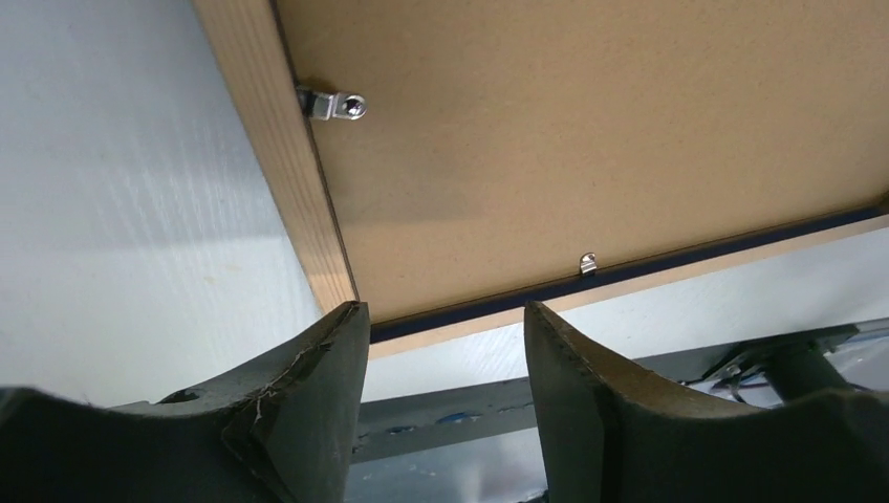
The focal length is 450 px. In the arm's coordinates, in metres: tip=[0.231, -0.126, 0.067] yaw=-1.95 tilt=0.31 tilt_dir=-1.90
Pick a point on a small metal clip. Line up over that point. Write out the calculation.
Small metal clip: pixel (587, 261)
Spot straight below the gripper: (405, 215)
Error right in the picture ≈ 0.096 m
Error up in the picture ≈ -0.059 m
Picture right, in the arm's axes = (cos(yaw), sin(yaw)) = (cos(-1.95), sin(-1.95)) = (-0.370, -0.929)
Picture up, in the arm's axes = (-sin(yaw), cos(yaw)) = (0.929, -0.370)
Move = error right * picture right + error up * picture up = 0.096 * (-0.370, -0.929) + (-0.059) * (0.929, -0.370) = (-0.090, -0.067) m
New position = tip + move = (0.231, -0.126) + (-0.090, -0.067) = (0.141, -0.193) m
Distance to move = sqrt((-0.090)^2 + (-0.067)^2) = 0.112 m
Lined up before moving (within 0.02 m)? 0.112 >= 0.02, so no
